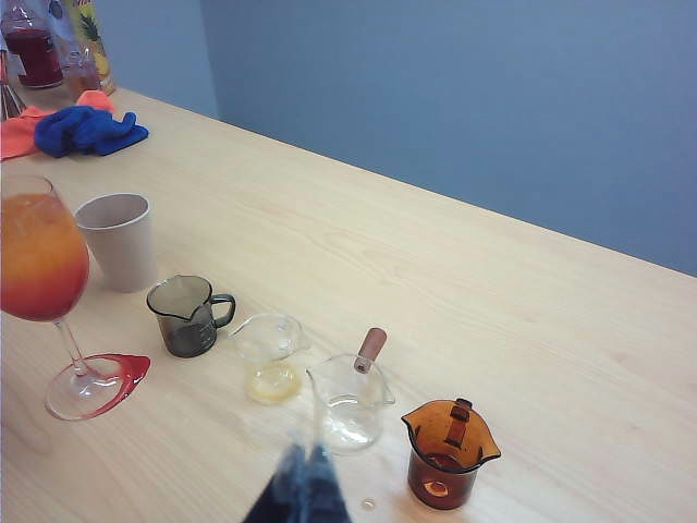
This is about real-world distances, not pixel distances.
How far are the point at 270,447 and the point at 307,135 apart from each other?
1930 millimetres

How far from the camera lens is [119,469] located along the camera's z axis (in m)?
0.40

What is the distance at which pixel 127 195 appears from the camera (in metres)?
0.56

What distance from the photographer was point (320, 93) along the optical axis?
2033 mm

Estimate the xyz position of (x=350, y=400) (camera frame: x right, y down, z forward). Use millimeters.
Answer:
(-4, 128, 453)

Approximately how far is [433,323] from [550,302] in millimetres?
142

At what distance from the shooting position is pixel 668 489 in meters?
0.39

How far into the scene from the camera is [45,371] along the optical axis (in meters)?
0.48

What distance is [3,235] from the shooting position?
1.098ft

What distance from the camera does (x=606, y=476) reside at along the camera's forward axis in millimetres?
399

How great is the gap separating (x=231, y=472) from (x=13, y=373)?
248 mm

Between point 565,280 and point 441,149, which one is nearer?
point 565,280

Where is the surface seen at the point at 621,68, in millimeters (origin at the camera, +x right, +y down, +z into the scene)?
(726, -522, 1355)

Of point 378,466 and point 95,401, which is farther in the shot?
point 95,401

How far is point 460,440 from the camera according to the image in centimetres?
38.8

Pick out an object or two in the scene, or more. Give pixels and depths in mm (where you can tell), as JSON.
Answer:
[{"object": "smoky grey handled cup", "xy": [187, 316], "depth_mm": 469}, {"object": "paper cup", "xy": [118, 241], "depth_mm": 522}, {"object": "goblet", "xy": [44, 263], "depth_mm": 348}, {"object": "blue cloth", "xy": [88, 130], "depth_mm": 822}, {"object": "amber beaker", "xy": [449, 449]}]

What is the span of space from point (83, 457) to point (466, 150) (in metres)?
1.57

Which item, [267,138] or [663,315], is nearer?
[663,315]
